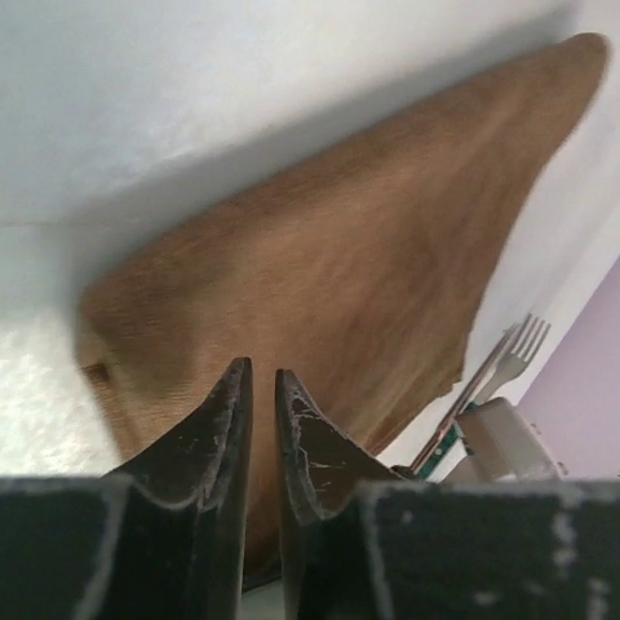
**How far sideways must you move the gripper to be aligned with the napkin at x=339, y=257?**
26 mm to the right to line up with the napkin at x=339, y=257.

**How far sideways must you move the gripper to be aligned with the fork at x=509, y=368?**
235 mm to the right to line up with the fork at x=509, y=368.

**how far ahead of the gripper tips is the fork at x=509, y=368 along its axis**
About 215 mm along the axis.

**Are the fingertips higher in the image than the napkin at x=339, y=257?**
No.

